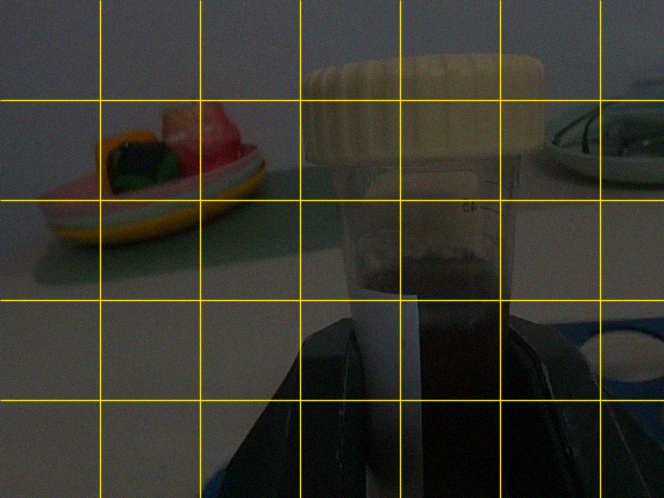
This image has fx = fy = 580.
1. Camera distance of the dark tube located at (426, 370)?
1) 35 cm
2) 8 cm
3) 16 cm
2
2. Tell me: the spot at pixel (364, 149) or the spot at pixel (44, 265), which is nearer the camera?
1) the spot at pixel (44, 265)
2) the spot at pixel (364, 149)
2
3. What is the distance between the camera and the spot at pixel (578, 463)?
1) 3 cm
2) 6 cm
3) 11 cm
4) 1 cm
2
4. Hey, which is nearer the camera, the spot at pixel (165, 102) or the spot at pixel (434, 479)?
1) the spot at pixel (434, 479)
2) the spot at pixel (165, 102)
1
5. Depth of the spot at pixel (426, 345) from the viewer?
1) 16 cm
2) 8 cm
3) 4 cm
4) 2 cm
2
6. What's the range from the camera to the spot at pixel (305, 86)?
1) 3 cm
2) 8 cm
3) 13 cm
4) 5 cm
2
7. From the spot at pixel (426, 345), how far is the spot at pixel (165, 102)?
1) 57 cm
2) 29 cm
1
